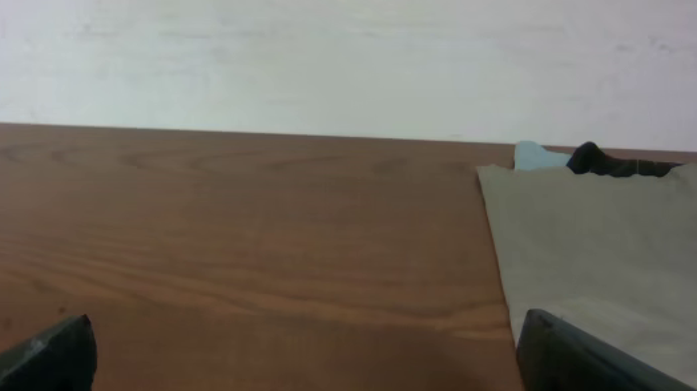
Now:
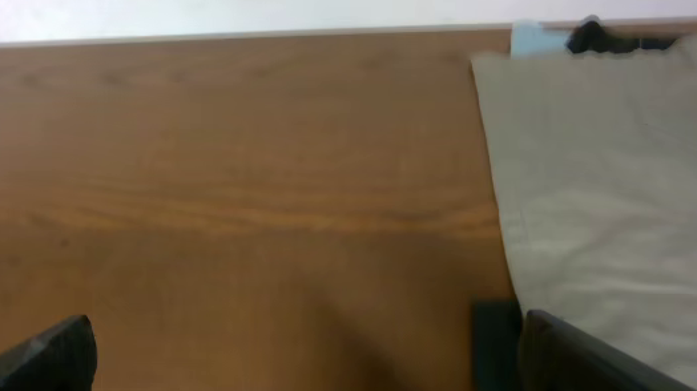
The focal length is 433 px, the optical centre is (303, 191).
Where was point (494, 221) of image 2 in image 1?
[505, 323]
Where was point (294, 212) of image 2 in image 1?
[299, 298]
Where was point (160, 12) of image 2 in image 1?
[188, 107]
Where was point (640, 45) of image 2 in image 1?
[637, 171]
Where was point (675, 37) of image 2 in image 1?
[670, 166]
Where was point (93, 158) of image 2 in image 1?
[104, 230]
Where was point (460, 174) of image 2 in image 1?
[469, 275]
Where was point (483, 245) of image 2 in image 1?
[494, 347]
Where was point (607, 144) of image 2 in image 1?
[615, 256]
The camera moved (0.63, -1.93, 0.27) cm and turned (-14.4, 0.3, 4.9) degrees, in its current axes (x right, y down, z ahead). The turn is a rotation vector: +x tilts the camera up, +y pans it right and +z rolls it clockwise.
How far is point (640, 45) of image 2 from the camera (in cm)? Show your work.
In image 1: (637, 171)
Lens distortion: small
With the camera's turn undone = (637, 171) rotated by (14.4, -0.3, -4.9) degrees = (643, 28)
Disparity in y = 28 - 45 = -17 px
Pixels from centre = 28 - 191 = -163 px
Depth = (focal length * move down - pixels from centre * move ahead) / disparity = (433 * (-1.93) - (-163) * 0.27) / (-17) = (-835.69 - (-44.01)) / (-17) = -791.68 / (-17) = 46.6 cm
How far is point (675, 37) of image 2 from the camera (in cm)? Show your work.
In image 1: (670, 166)
Lens distortion: small
With the camera's turn undone = (670, 166) rotated by (14.4, -0.3, -4.9) degrees = (679, 20)
Disparity in y = 20 - 37 = -17 px
Pixels from centre = 20 - 191 = -171 px
Depth = (focal length * move down - pixels from centre * move ahead) / disparity = (433 * (-1.93) - (-171) * 0.27) / (-17) = (-835.69 - (-46.17)) / (-17) = -789.52 / (-17) = 46.4 cm
